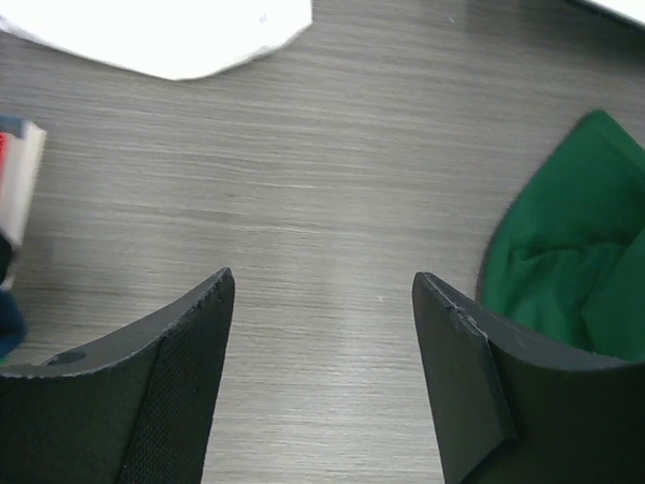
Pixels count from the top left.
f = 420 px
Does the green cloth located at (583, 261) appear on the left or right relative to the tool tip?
right
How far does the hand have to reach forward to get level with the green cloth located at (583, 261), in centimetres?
12.1
